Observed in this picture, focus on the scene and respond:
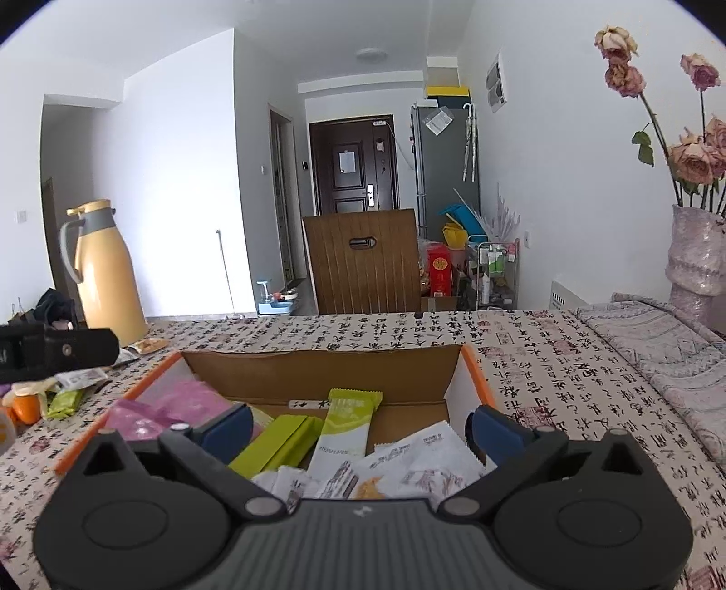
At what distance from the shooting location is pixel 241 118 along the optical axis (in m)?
2.324

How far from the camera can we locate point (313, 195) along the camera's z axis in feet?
14.615

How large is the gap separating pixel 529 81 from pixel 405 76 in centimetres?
305.1

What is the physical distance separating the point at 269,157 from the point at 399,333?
3.197 m

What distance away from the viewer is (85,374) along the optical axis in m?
0.394

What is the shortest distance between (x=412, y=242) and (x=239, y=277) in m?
2.017

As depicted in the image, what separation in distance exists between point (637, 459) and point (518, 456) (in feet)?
0.111

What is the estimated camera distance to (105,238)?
509 millimetres

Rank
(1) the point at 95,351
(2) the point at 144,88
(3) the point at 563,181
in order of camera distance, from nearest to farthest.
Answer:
(1) the point at 95,351 → (3) the point at 563,181 → (2) the point at 144,88

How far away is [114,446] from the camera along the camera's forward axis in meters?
0.064

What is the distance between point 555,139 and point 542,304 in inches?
31.22

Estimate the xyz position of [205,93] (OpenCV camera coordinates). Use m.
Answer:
(-1.346, -1.984, 2.116)

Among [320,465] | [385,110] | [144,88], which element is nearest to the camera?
[320,465]

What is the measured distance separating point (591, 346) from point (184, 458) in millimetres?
533

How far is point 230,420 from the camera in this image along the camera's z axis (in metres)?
0.110

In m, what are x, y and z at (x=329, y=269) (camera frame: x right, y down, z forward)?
(-0.116, -0.197, 1.122)

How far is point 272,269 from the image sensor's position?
323.4 centimetres

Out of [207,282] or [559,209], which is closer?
[559,209]

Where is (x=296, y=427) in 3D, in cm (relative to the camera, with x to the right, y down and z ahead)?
(-6.0, 8.8, 28.4)

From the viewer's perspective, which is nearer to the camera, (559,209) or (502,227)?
(559,209)

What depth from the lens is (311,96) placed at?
12.562 feet

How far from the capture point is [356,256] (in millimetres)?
1130

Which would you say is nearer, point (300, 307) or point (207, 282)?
point (207, 282)
